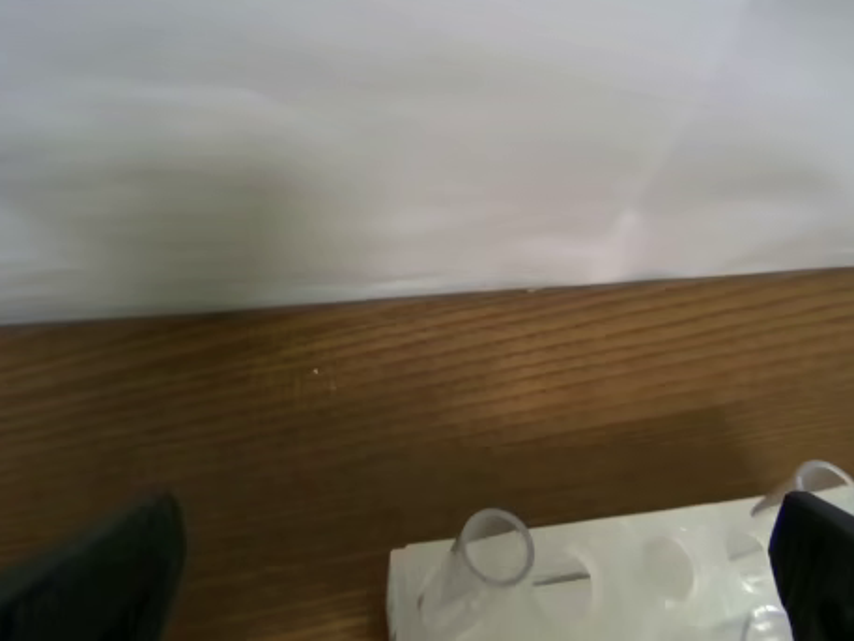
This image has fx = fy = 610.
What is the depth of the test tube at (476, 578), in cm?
15.2
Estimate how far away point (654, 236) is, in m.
0.309
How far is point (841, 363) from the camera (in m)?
0.329
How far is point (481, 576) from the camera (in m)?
0.158
